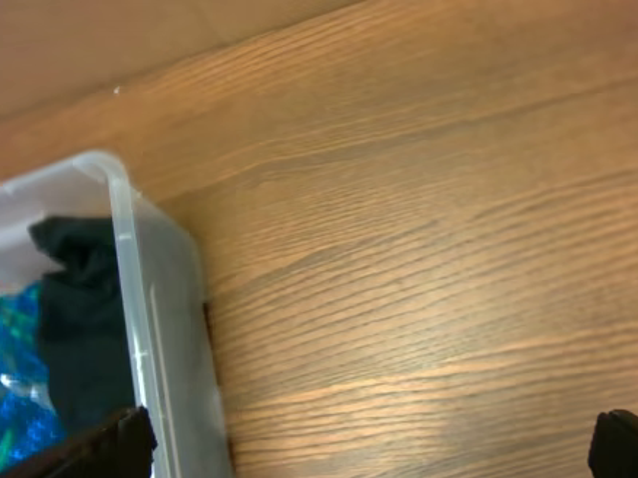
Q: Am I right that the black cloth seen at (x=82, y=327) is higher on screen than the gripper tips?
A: yes
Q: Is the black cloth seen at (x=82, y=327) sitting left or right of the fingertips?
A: left
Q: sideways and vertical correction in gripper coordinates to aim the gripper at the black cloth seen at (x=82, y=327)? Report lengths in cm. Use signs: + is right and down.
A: (-22.4, 12.5)
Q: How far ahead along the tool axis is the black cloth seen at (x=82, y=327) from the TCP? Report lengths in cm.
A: 23.4
